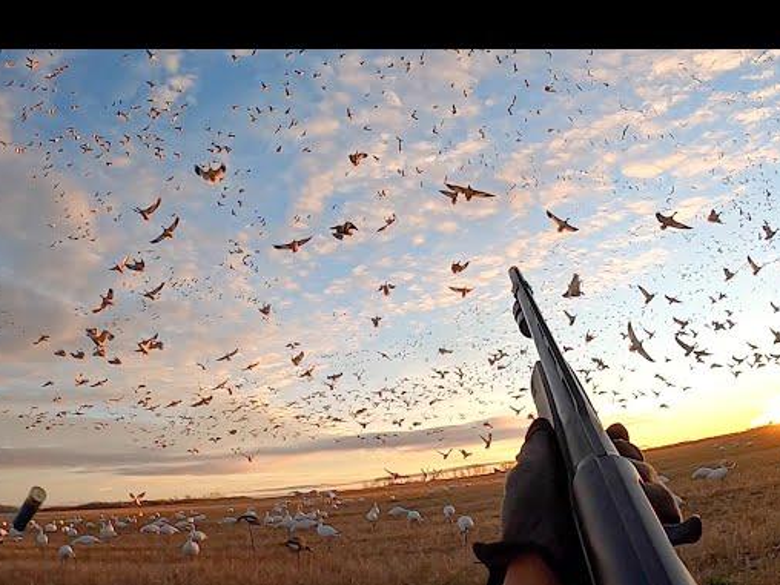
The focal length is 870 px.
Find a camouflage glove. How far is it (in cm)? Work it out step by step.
Position in the image: (553, 510)
Opposite edges: (484, 564), (639, 449)
Size in pixels = √((639 − 484)² + (564 − 449)²) = 193 px
Real size ≈ 13.5 cm
Depth = focal length × real size ÷ size in pixels = 870 × 13.5 ÷ 193 = 60.9 cm
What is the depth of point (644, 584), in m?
0.42
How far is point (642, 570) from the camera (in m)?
0.42
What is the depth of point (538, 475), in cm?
60.7
